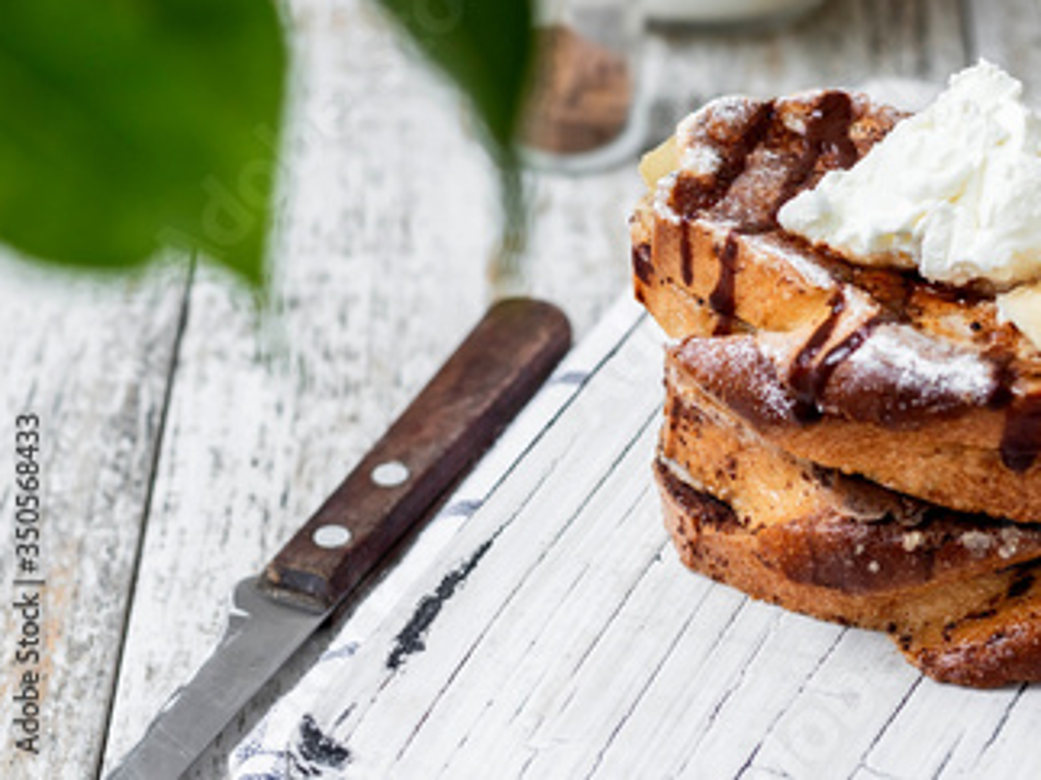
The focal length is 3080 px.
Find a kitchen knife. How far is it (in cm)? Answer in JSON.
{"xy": [359, 526], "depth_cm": 53.2}
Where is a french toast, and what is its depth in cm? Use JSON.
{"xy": [936, 336], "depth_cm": 46.8}
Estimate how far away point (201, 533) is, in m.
0.558
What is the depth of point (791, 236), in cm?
48.9
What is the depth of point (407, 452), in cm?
55.0
